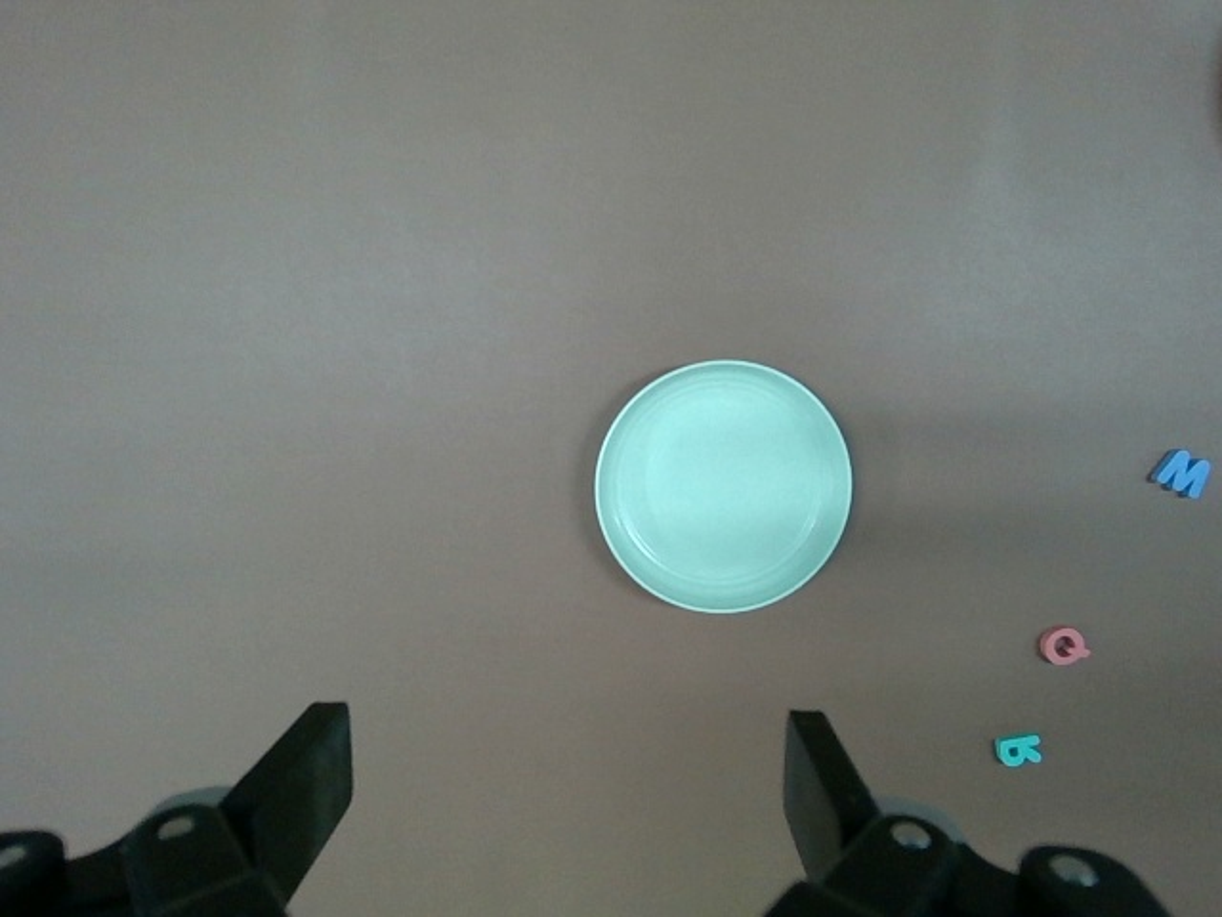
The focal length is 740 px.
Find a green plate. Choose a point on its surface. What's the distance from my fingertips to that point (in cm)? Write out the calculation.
Where the fingertips would meet: at (570, 746), depth ≈ 16.4 cm
Green plate: at (724, 488), depth ≈ 59.6 cm
Ahead = object depth - fingertip depth = 59.6 - 16.4 = 43.2 cm
Right of the fingertips ≈ 9.7 cm
Down from the fingertips ≈ -4.5 cm
Total distance = √(ahead² + right² + down²) = √(43.2² + 9.7² + (-4.5)²) = 44.5 cm
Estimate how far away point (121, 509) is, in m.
0.602
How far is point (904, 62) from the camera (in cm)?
55.5
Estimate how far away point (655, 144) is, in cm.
56.3
